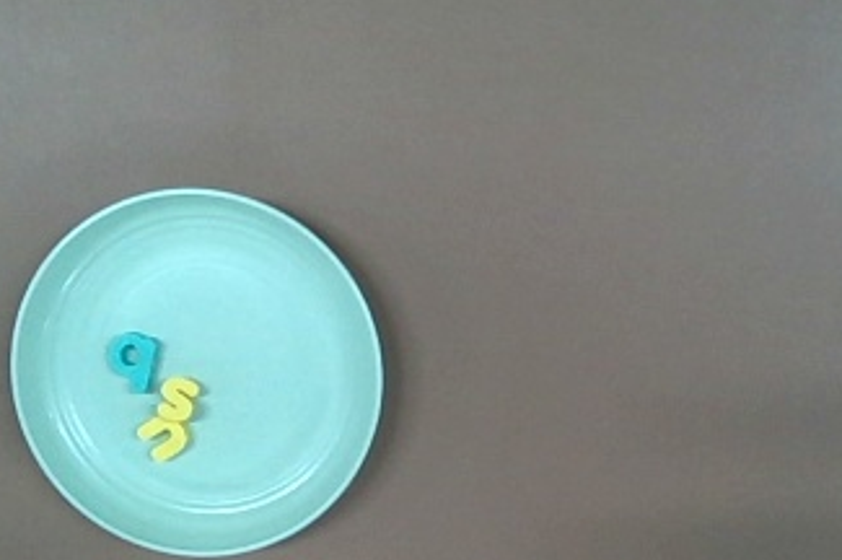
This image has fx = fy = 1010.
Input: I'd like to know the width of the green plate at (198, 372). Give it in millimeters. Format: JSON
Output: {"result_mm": 200}
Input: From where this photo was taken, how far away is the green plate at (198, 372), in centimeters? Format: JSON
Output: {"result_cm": 55.2}
